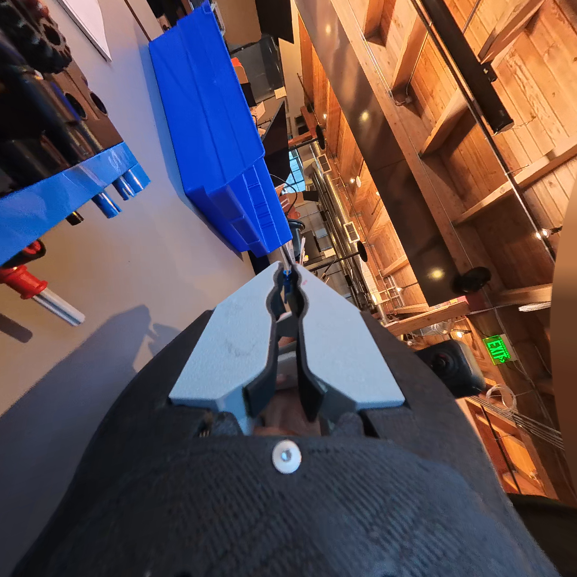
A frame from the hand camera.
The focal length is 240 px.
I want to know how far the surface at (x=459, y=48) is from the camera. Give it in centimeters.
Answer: 246.8
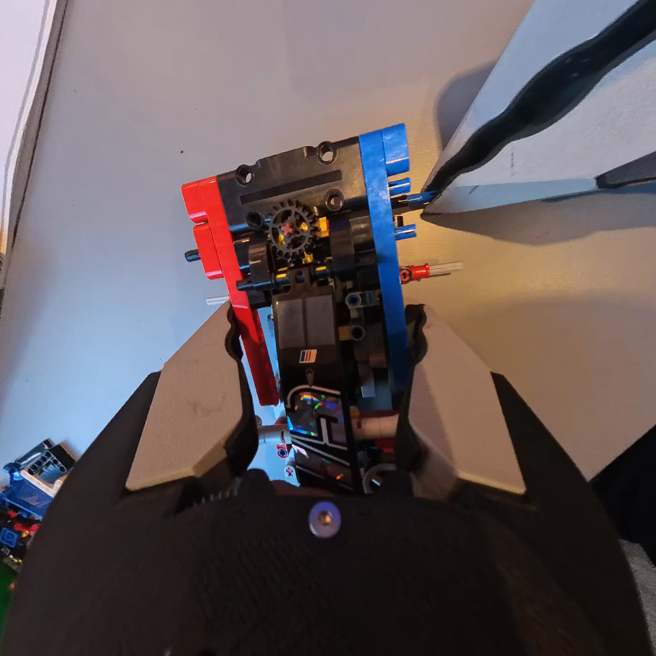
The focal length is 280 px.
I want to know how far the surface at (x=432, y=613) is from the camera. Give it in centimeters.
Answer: 4.0
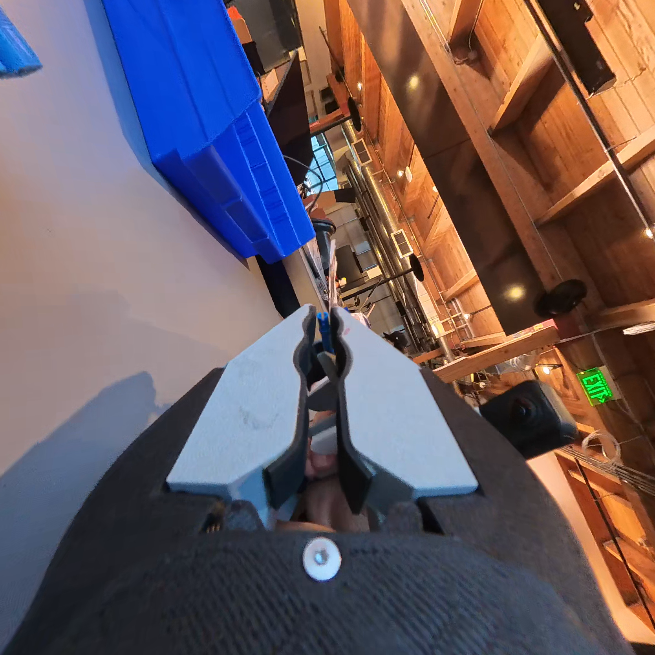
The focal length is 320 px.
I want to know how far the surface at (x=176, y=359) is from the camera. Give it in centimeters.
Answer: 17.5
